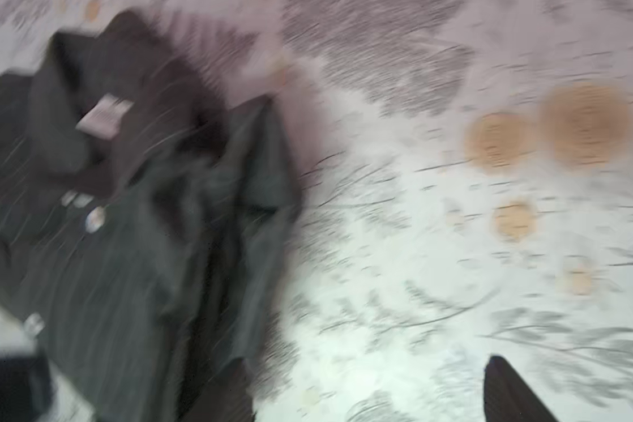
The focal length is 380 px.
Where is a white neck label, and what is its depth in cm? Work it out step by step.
Position in the image: (103, 115)
Edges: (94, 135), (114, 96)
Span in pixels = sqrt((114 - 94)**2 + (135 - 96)**2) = 44 px
Real span ~ 2.6 cm
Distance = focal length * real span / span in pixels = 380 * 2.6 / 44 = 22.5 cm
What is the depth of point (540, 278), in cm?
18.7
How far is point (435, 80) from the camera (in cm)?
21.2
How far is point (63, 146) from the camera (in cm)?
24.7
